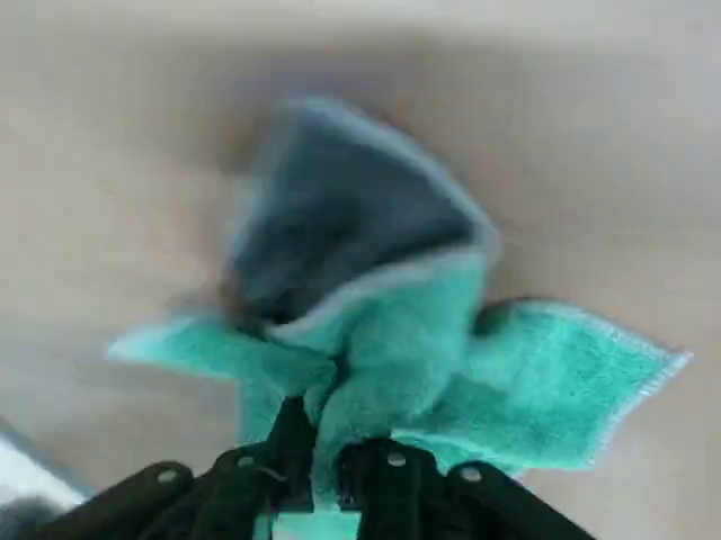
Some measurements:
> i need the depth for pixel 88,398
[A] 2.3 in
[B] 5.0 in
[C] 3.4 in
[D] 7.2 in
[D]
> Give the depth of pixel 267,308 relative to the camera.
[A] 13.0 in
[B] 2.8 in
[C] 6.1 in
[C]
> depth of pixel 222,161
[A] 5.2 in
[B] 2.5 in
[A]
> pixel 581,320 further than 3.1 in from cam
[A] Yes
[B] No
[A]
